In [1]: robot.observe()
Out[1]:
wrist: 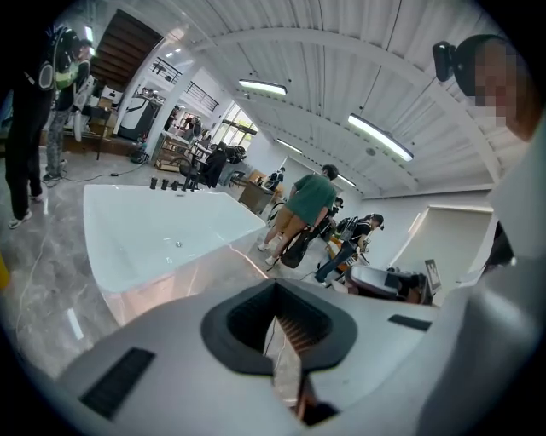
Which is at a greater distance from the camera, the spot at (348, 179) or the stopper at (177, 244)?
spot at (348, 179)
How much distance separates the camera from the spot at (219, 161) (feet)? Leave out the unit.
6.8
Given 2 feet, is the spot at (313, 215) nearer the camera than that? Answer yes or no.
No
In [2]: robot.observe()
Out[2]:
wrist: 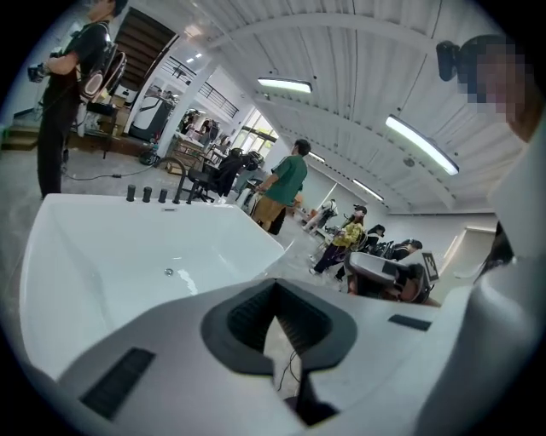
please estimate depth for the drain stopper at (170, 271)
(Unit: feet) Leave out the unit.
2.5
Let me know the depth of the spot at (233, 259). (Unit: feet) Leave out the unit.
3.8
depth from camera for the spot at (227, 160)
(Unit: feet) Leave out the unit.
6.5
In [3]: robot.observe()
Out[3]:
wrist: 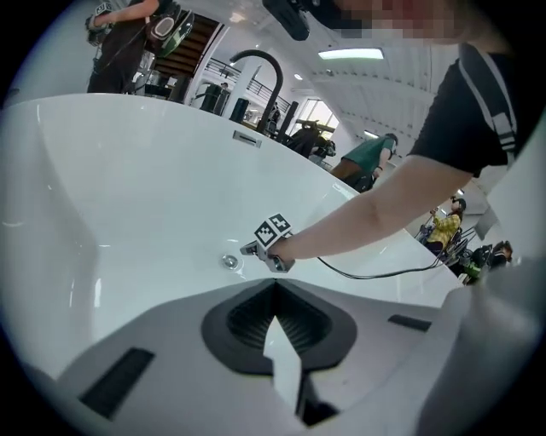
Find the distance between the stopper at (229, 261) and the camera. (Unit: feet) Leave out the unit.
1.8
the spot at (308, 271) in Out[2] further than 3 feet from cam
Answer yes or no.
Yes
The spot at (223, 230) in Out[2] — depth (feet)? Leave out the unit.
4.0
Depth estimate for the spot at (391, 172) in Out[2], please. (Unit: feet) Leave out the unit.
8.2
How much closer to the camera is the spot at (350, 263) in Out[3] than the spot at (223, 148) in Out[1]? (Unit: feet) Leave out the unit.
5.0
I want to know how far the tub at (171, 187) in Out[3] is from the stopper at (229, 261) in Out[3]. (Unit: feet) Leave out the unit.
1.2
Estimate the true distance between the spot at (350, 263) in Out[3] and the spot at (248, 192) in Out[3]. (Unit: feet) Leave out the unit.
2.2
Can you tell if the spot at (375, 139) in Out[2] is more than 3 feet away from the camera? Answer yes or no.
Yes
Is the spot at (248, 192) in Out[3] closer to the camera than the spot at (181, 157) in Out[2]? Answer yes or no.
Yes
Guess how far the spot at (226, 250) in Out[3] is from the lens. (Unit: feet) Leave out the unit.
1.8
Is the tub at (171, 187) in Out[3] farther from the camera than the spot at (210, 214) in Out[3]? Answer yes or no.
No
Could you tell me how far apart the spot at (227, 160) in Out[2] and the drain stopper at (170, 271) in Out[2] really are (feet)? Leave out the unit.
5.9
